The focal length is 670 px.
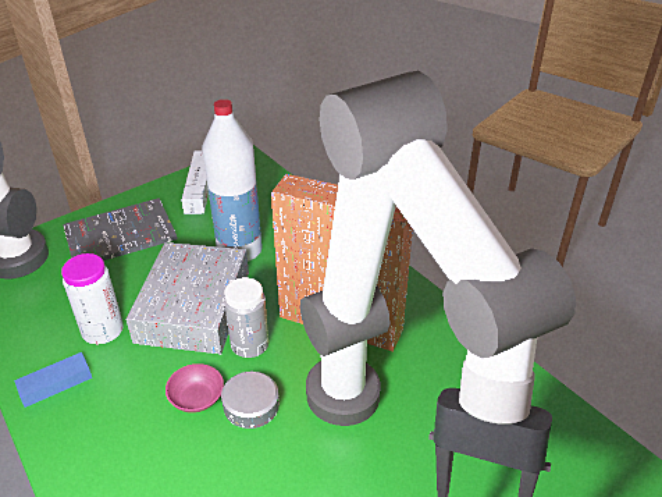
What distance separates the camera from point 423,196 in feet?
2.10

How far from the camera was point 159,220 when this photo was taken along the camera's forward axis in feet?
4.41

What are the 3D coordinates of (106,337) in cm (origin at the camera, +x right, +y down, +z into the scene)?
(-37.5, 14.9, 108.8)

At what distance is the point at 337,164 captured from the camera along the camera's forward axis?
26.32 inches

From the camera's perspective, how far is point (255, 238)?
1.25m

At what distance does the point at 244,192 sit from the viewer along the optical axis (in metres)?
1.17

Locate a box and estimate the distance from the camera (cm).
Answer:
(195, 187), 138.9 cm

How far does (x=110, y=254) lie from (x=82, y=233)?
9.9cm

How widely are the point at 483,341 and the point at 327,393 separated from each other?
37.2 cm

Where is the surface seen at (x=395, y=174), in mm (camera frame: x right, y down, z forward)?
(60, -69, 642)

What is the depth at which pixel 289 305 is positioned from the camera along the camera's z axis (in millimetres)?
1122

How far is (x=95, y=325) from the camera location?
3.486 ft

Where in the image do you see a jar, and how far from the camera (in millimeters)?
(246, 318), 1015 millimeters

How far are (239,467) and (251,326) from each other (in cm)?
21.1

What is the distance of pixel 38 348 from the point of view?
1090 mm
